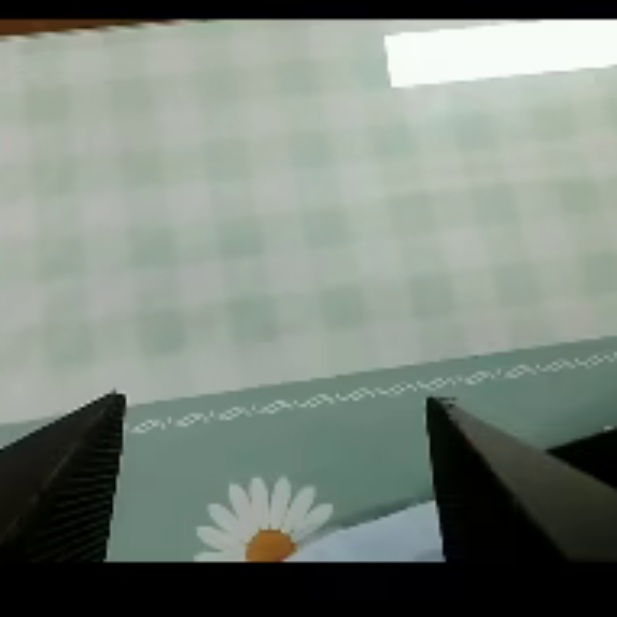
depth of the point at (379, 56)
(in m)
0.753 m
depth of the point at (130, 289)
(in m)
0.654 m
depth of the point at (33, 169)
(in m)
0.682 m
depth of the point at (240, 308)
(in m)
0.657 m
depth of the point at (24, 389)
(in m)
0.619 m
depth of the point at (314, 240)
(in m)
0.684 m
